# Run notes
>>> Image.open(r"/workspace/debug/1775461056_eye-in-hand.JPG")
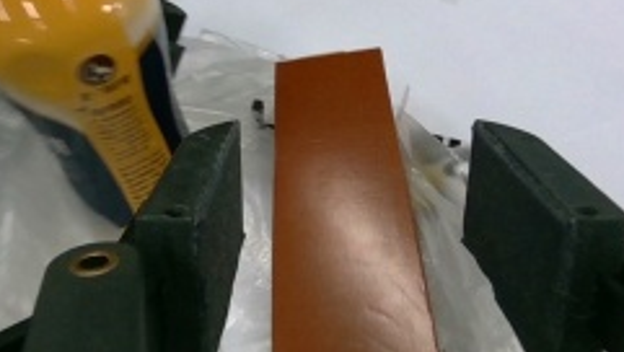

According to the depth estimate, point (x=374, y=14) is fourteen inches from the camera.
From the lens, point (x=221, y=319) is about three inches away.
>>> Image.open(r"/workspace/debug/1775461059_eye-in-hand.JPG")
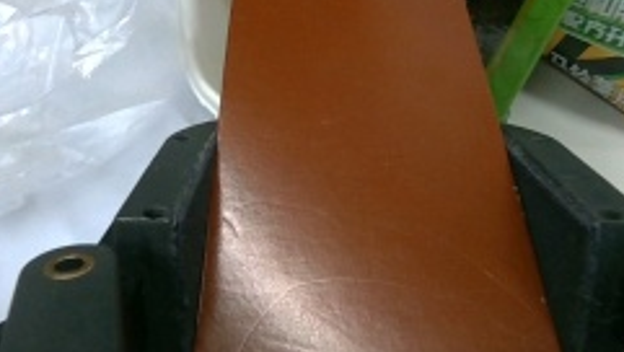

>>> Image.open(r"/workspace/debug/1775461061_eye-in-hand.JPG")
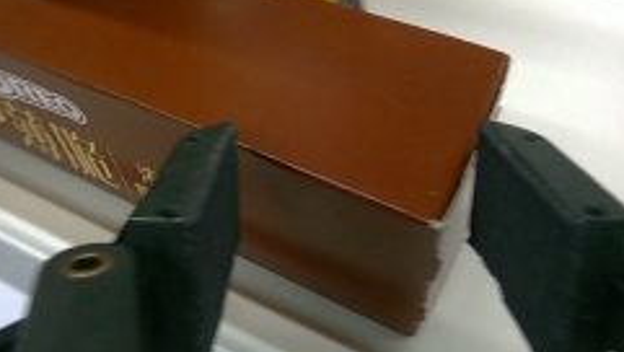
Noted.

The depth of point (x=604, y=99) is seven inches.
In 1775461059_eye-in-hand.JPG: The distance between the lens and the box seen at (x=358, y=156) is four inches.
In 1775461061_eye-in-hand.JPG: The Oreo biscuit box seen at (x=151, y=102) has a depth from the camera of five inches.
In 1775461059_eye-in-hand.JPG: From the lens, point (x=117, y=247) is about three inches away.
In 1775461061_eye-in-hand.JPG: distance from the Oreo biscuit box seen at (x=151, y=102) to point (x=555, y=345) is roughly four inches
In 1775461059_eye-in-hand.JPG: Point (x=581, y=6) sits seven inches from the camera.
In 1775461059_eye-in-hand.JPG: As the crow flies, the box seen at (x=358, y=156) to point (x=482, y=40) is five inches.
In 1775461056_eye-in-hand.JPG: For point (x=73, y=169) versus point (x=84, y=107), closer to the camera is point (x=84, y=107).
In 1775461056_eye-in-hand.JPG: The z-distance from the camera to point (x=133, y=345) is two inches.
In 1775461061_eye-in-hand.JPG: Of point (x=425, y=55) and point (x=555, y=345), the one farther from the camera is point (x=425, y=55).
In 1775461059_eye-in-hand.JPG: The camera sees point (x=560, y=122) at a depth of eight inches.
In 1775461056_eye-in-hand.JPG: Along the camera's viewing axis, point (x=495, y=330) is eight inches out.
